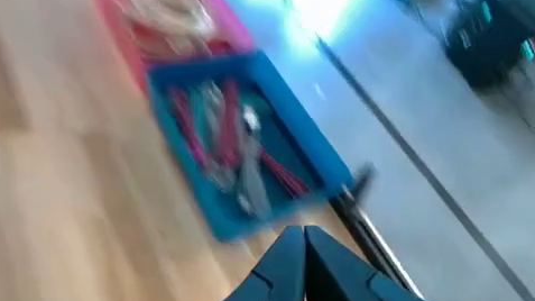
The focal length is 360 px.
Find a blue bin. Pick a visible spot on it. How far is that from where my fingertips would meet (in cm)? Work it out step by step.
Where the fingertips would meet: at (308, 238), depth ≈ 10.9 cm
Blue bin: at (294, 142), depth ≈ 52.9 cm
Ahead = object depth - fingertip depth = 52.9 - 10.9 = 42.0 cm
Right of the fingertips ≈ 2.0 cm
Down from the fingertips ≈ -6.9 cm
Total distance = √(ahead² + right² + down²) = √(42.0² + 2.0² + (-6.9)²) = 42.6 cm
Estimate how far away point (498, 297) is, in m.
1.624
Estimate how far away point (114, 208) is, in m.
0.417
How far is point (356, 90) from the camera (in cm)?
214.7
